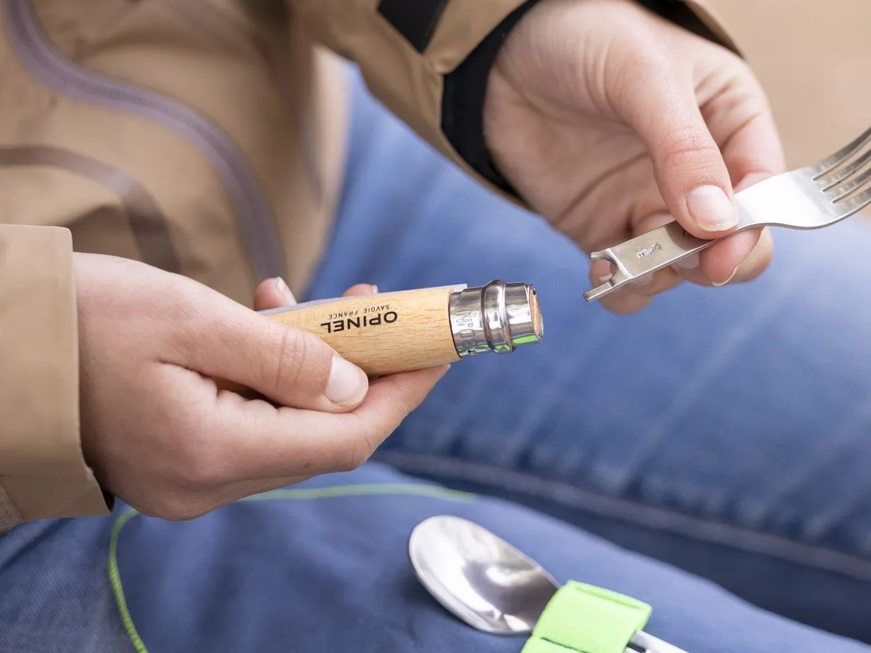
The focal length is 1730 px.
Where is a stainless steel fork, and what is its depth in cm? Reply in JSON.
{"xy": [781, 199], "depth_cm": 54.0}
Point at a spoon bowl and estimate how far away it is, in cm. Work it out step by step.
Pixel: (479, 575)
Endpoints: (412, 531), (539, 614)
Span in pixels = sqrt((539 - 412)^2 + (614 - 531)^2) = 152 px
Actual span ≈ 4.6 cm
Distance from the camera = focal length * actual span / span in pixels = 1730 * 4.6 / 152 = 52.4 cm
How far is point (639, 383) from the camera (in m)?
0.627
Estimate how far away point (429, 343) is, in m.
0.493
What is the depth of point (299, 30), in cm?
65.8
